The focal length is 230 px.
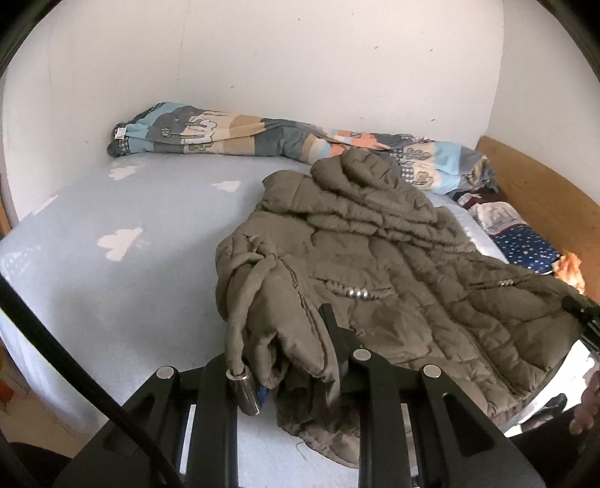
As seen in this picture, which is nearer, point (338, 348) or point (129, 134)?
point (338, 348)

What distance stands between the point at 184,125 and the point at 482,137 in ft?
5.522

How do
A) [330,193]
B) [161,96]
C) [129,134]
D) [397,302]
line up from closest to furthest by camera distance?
[397,302] < [330,193] < [129,134] < [161,96]

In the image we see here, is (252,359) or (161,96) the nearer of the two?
(252,359)

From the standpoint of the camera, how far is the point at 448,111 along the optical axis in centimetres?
96.8

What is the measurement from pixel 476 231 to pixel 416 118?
787 mm

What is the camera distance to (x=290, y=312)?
8.4 centimetres

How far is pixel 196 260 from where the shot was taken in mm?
303

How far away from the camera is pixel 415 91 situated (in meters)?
0.925

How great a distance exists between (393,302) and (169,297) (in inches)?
10.49

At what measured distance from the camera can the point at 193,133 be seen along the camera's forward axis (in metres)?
0.655

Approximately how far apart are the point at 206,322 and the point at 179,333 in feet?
0.111

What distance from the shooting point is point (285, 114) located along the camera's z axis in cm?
104.0

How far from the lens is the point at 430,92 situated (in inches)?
35.95

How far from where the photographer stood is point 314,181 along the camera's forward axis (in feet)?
1.380

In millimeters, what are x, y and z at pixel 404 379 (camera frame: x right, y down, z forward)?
(37, 45, 67)

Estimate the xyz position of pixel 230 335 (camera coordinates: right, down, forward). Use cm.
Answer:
(-2.4, 3.0, 7.7)

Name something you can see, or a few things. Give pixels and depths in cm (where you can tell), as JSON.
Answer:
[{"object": "pale blue sheet", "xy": [124, 263], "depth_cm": 26.6}, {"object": "patchwork quilt", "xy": [263, 137], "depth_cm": 69.6}, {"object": "starry pillow", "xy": [525, 252]}, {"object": "white wall", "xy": [300, 56], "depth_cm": 84.9}, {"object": "drawstring", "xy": [244, 300], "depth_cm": 8.6}, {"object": "olive puffer jacket", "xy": [375, 263], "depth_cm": 30.6}]
